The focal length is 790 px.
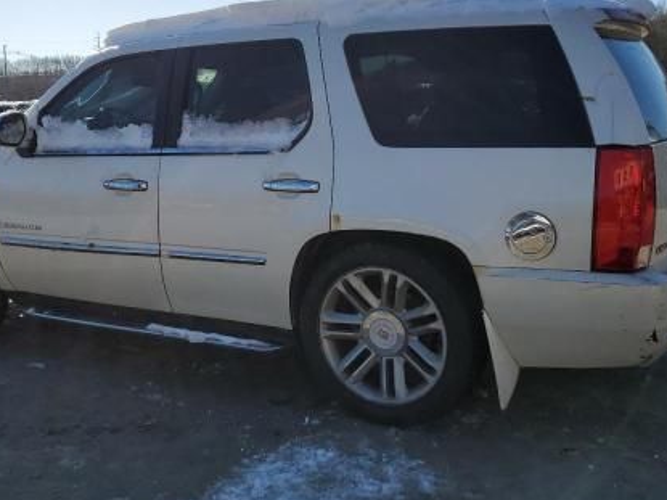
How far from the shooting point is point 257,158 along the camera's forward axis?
3.75 m

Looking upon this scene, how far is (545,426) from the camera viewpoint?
3.80 metres

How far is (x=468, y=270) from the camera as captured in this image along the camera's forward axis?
3.56m

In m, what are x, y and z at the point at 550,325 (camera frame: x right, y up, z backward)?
(0.89, -0.31, -3.35)

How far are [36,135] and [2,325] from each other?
171cm

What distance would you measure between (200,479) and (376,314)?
3.54ft

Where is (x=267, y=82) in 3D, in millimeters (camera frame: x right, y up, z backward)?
(-327, 830, -3849)

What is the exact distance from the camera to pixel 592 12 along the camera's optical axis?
10.9ft

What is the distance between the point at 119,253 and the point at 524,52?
228 centimetres

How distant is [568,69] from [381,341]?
145 cm

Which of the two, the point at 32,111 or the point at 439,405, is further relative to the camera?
the point at 32,111

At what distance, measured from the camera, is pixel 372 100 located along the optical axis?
141 inches

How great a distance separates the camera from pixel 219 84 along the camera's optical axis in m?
3.96

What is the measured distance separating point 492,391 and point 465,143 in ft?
4.75

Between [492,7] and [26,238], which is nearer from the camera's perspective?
[492,7]

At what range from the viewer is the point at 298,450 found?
3551mm

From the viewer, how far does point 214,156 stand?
386cm

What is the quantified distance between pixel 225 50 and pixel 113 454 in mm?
2038

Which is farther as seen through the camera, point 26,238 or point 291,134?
point 26,238

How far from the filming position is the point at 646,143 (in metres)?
3.22

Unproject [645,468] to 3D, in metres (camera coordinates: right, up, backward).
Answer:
(1.27, -0.89, -3.41)
